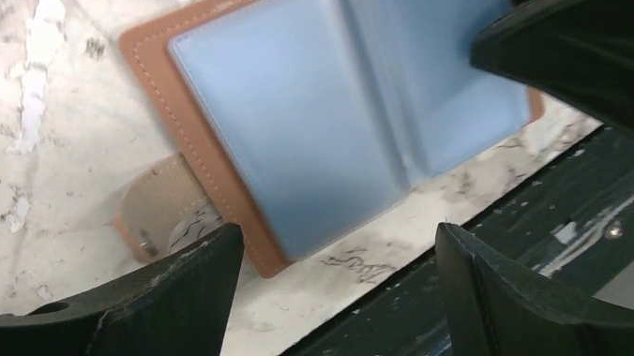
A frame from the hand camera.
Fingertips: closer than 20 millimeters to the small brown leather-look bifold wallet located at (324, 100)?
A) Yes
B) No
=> B) No
